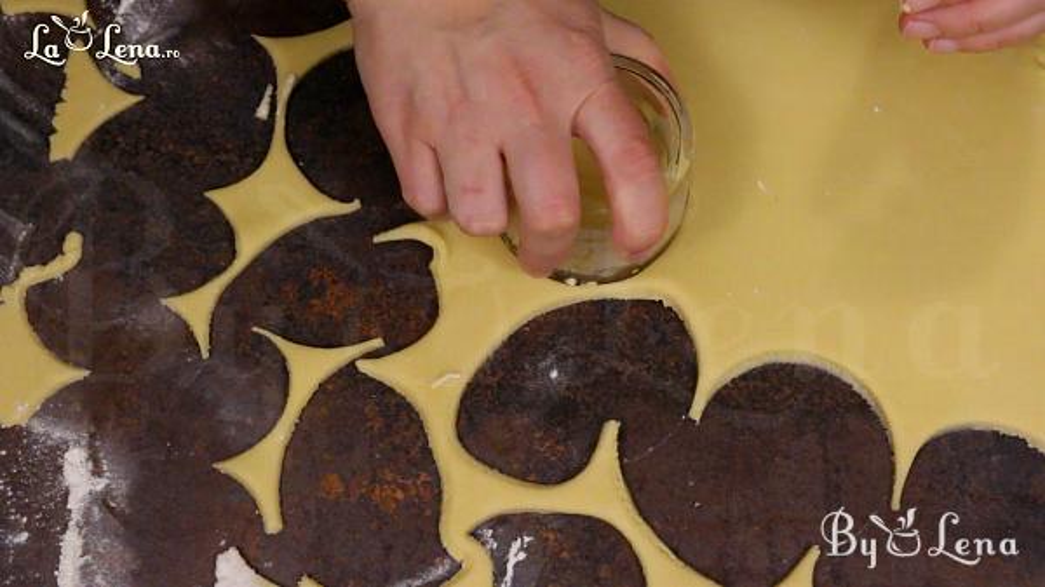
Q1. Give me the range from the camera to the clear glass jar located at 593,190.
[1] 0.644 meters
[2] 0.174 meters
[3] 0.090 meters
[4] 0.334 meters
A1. [1] 0.644 meters

